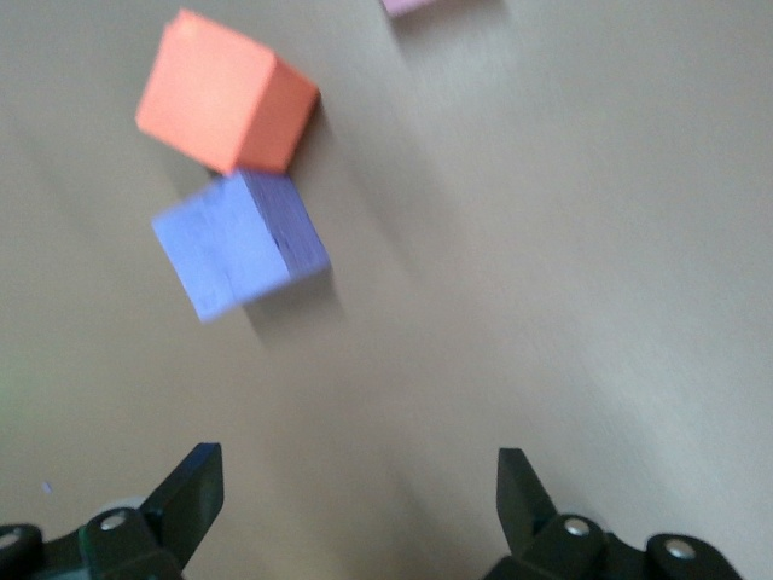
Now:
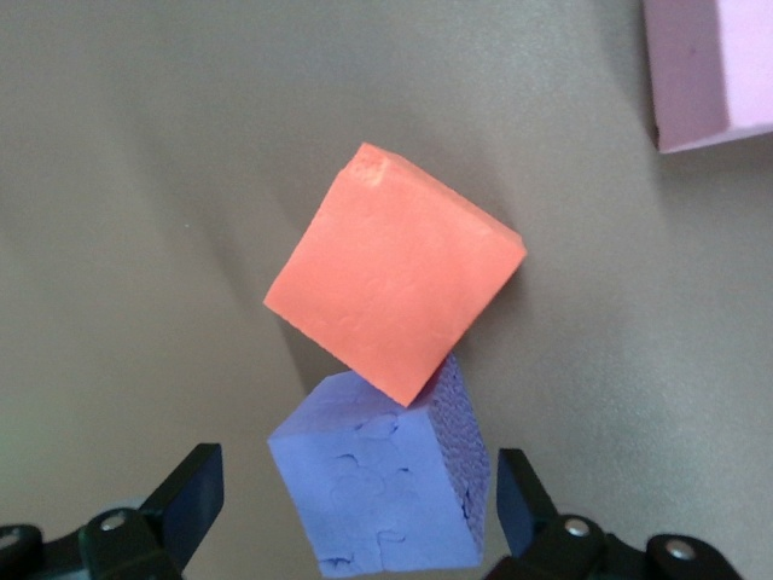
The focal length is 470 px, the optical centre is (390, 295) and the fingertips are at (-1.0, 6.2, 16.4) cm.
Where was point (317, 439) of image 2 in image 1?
[181, 213]
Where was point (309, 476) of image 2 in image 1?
[179, 240]
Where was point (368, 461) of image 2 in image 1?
[212, 218]
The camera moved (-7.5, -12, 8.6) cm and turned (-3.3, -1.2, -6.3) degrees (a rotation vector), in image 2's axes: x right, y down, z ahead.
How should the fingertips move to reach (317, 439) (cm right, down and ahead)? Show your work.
In image 1: (181, 213)
Lens distortion: small
With the camera's turn undone = (181, 213) rotated by (3.3, 1.2, 6.3) degrees = (202, 164)
Disparity in y = 164 - 439 = -275 px
Pixels from centre = 164 - 295 = -131 px
Depth = (focal length × move down - pixels from centre × move ahead) / disparity = (470 × (-12) - (-131) × 8.6) / (-275) = (-5640 - (-1126.6)) / (-275) = -4513.4 / (-275) = 16.4 cm
Right of the camera = (x - centre x) × depth / focal length = (317 - 390) × 16.4 / 470 = -2.5 cm
Down from the camera = (y - centre y) × depth / focal length = (439 - 295) × 16.4 / 470 = 5.0 cm
From the fingertips = (right, down, depth) - fingertips = (-2.5, 5.0, 16.4) - (-1.0, 6.2, 16.4) = (-1.5, -1.2, 0.0) cm
Would closing now pinch that exact spot? maybe
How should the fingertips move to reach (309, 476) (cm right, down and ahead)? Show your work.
In image 1: (179, 240)
Lens distortion: small
With the camera's turn undone = (179, 240) rotated by (3.3, 1.2, 6.3) degrees = (197, 191)
Disparity in y = 191 - 476 = -285 px
Pixels from centre = 191 - 295 = -104 px
Depth = (focal length × move down - pixels from centre × move ahead) / disparity = (470 × (-12) - (-104) × 8.6) / (-285) = (-5640 - (-894.4)) / (-285) = -4745.6 / (-285) = 16.7 cm
Right of the camera = (x - centre x) × depth / focal length = (309 - 390) × 16.7 / 470 = -2.9 cm
Down from the camera = (y - centre y) × depth / focal length = (476 - 295) × 16.7 / 470 = 6.4 cm
From the fingertips = (right, down, depth) - fingertips = (-2.9, 6.4, 16.7) - (-1.0, 6.2, 16.4) = (-1.9, 0.2, 0.3) cm
Would closing now pinch that exact spot? yes
